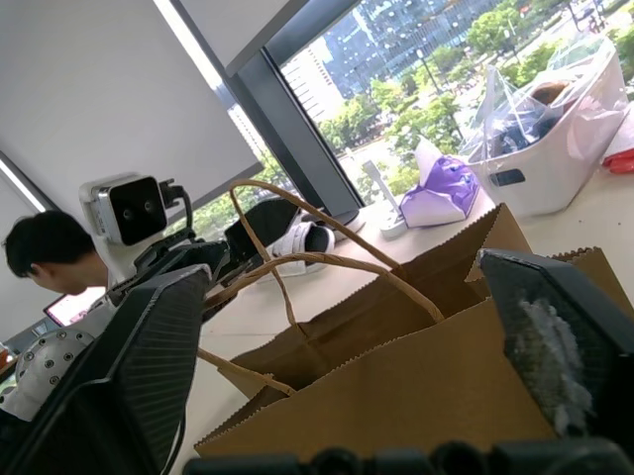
real distance pixel (x=388, y=216) to pixel (x=312, y=428) = 51.6 cm
real distance pixel (x=186, y=293) to pixel (x=602, y=322) = 8.1 cm
real distance pixel (x=51, y=343) to pixel (x=403, y=356) = 24.7 cm
farther one between pixel (x=579, y=348) and pixel (x=51, y=343) = pixel (x=51, y=343)
greater camera distance (pixel (x=186, y=293), pixel (x=312, y=428)) = pixel (x=312, y=428)
